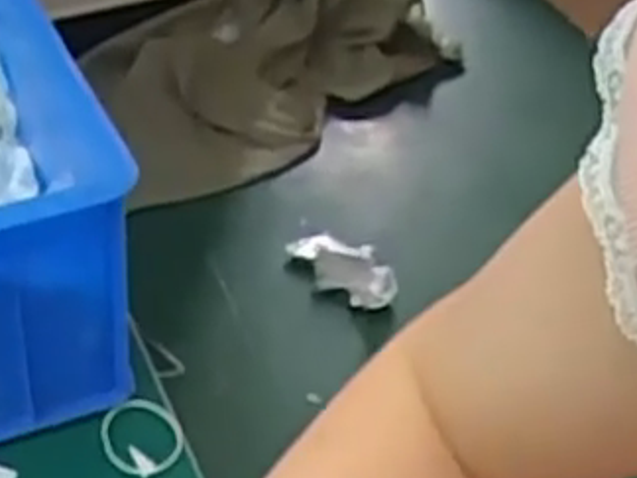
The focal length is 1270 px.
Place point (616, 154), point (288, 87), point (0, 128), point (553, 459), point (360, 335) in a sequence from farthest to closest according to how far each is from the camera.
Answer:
point (288, 87) → point (360, 335) → point (0, 128) → point (553, 459) → point (616, 154)

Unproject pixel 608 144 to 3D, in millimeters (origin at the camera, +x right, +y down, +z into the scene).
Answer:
(62, -21, 287)

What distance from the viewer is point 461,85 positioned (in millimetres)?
2206

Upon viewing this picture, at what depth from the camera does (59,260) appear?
0.61m

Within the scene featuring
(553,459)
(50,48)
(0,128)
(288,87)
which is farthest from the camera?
(288,87)

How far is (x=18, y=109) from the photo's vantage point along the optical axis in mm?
729

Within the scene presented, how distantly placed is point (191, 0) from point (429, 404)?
1.90 meters

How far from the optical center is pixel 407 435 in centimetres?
37.1

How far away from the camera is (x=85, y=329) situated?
0.66m

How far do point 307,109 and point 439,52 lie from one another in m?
0.31

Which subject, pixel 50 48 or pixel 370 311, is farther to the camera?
pixel 370 311

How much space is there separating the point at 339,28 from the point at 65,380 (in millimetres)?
1569

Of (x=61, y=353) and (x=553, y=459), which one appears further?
(x=61, y=353)

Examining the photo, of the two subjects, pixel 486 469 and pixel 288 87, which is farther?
pixel 288 87

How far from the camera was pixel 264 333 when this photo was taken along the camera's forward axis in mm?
1730

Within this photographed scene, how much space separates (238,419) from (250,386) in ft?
0.19

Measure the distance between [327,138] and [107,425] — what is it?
1.40 meters

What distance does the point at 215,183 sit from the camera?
208.0 centimetres

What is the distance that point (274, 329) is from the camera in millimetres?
1749

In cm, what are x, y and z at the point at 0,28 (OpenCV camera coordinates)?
(-18.7, -12.5, 73.4)

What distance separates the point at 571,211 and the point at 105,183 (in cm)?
29.5

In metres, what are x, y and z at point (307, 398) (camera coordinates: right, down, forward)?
(-0.016, 0.207, 1.681)

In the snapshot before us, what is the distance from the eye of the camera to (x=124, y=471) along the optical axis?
0.67 metres
